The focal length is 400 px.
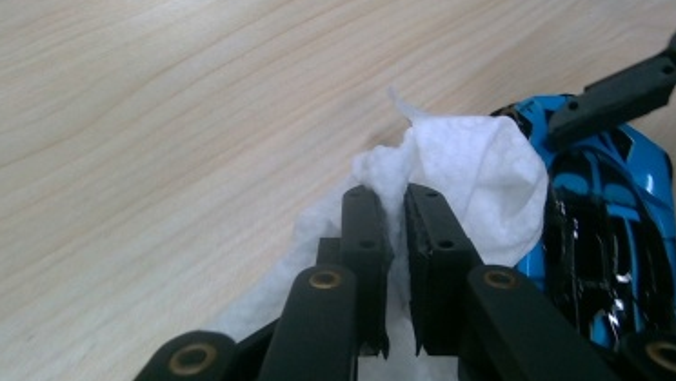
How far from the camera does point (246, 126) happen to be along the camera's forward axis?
0.157m

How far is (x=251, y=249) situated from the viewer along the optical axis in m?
0.140

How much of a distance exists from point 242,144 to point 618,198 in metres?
0.142

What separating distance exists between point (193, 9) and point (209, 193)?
0.087 meters

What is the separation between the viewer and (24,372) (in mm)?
117

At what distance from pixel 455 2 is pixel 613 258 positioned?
0.145m

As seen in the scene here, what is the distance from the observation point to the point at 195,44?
16.8 cm

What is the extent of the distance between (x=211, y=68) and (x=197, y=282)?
0.087m

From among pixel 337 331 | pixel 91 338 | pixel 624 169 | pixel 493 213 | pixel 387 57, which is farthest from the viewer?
pixel 387 57

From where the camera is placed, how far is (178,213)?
14.1 cm

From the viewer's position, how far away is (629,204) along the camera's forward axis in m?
0.137

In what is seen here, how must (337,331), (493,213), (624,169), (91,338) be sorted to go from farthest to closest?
(624,169)
(91,338)
(493,213)
(337,331)

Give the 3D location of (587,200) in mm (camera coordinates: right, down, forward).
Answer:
(87, 3, 133)

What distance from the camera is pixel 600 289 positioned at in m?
0.117

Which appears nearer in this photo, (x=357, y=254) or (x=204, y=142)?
(x=357, y=254)

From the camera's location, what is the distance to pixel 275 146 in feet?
0.510

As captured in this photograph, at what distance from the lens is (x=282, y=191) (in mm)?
149

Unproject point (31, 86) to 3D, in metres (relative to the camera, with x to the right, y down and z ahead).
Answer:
(-0.114, -0.039, 0.150)

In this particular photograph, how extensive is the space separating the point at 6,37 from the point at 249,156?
0.105 meters

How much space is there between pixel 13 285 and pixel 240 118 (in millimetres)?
91

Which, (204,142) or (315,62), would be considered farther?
(315,62)

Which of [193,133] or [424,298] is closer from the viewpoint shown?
[424,298]

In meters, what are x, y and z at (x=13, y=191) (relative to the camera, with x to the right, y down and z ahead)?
(-0.109, 0.000, 0.136)
